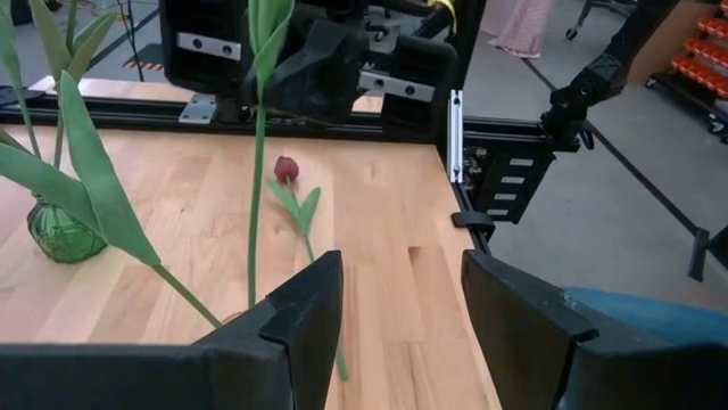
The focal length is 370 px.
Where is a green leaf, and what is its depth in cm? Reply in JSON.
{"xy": [122, 231], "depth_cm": 19.1}
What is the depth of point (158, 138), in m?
0.60
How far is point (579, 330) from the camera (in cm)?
6.1
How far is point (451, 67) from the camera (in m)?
0.23
